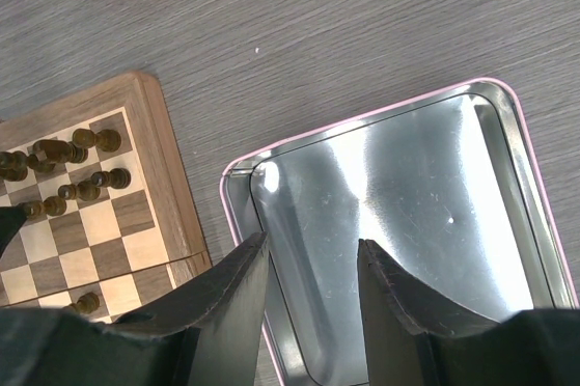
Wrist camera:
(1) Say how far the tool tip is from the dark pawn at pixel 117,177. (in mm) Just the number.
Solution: 211
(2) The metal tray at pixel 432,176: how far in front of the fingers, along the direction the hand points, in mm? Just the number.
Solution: 109
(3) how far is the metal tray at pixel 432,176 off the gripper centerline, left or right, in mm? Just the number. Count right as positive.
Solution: +80
